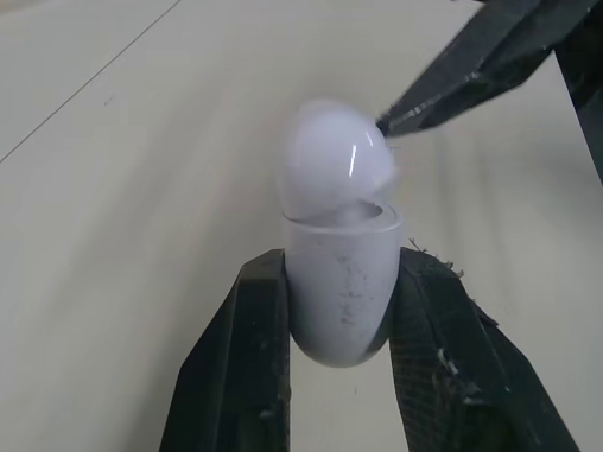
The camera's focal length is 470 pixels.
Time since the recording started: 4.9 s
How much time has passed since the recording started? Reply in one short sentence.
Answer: 4.9 seconds have passed since the recording started.
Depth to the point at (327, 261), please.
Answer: Approximately 7.3cm
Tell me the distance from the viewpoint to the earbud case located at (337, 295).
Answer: Approximately 7.4cm
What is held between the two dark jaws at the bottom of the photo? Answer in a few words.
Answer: A small white case
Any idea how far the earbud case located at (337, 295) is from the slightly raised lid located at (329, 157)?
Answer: Approximately 2.2cm
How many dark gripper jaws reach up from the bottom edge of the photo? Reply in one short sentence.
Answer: Two dark jaws reach up from the bottom edge.
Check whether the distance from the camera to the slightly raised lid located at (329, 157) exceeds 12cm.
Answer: No
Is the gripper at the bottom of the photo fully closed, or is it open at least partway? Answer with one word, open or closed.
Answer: Open
